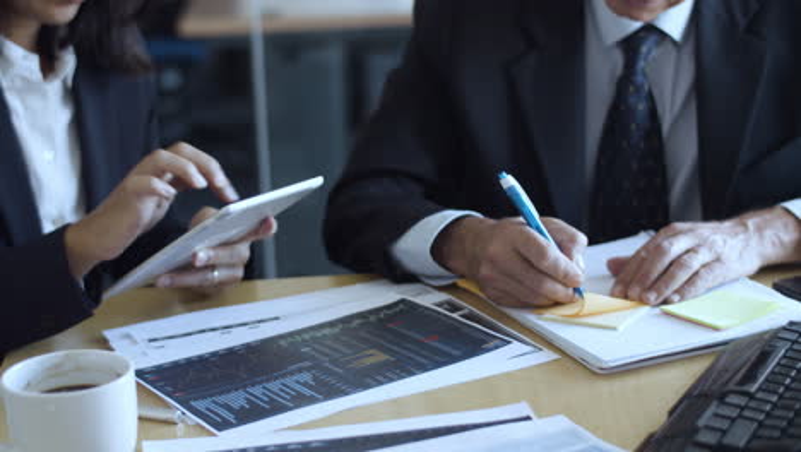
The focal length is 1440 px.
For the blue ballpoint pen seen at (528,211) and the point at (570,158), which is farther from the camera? point at (570,158)
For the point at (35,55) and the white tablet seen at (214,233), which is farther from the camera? point at (35,55)
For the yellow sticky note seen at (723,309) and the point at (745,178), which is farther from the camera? point at (745,178)
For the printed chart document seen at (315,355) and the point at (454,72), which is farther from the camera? point at (454,72)
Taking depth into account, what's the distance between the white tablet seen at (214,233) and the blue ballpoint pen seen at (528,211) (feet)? 1
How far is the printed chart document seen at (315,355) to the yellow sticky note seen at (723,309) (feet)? 1
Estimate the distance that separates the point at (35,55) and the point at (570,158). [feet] 2
